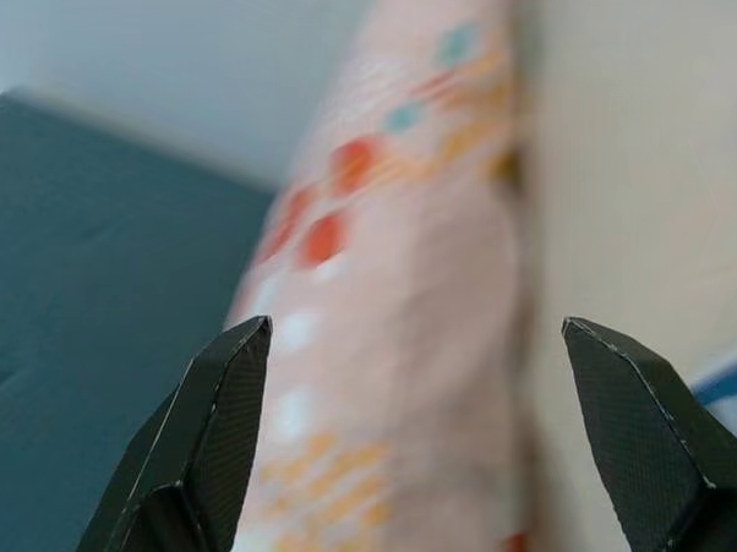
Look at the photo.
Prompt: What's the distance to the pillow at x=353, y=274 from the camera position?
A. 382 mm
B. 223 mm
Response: B. 223 mm

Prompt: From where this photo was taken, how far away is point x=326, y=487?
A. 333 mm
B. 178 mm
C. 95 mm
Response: B. 178 mm

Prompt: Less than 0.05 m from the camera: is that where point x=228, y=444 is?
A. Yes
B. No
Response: B. No

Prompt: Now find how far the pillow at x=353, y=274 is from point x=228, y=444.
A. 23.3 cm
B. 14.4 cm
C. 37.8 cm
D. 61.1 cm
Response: B. 14.4 cm

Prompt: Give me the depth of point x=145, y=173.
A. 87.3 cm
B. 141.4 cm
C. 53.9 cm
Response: A. 87.3 cm

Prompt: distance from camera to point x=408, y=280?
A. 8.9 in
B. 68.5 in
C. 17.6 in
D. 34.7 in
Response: A. 8.9 in

